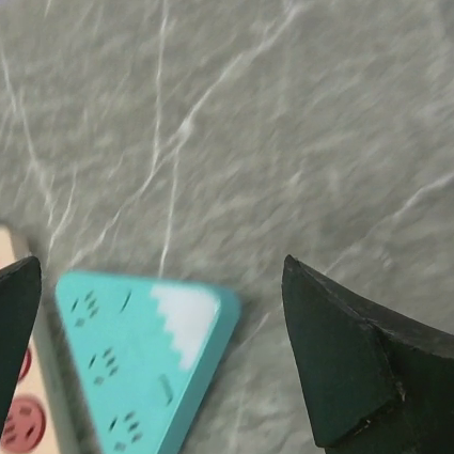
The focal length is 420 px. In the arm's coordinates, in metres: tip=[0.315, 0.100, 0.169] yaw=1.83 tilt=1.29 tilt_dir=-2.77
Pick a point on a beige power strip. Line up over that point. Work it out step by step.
Beige power strip: at (38, 444)
Where the gripper would land: (253, 327)
Error right in the picture ≈ -0.141 m
Error up in the picture ≈ -0.074 m
Picture right, in the arm's axes = (cos(yaw), sin(yaw)) = (cos(1.83), sin(1.83)) = (-0.256, 0.967)
Picture up, in the arm's axes = (-sin(yaw), cos(yaw)) = (-0.967, -0.256)
Move = error right * picture right + error up * picture up = -0.141 * (-0.256, 0.967) + (-0.074) * (-0.967, -0.256) = (0.108, -0.117) m
New position = tip + move = (0.315, 0.100) + (0.108, -0.117) = (0.423, -0.017) m
Length of the move = sqrt(0.108^2 + (-0.117)^2) = 0.159 m
Lined up already (within 0.02 m)? 0.159 >= 0.02, so no
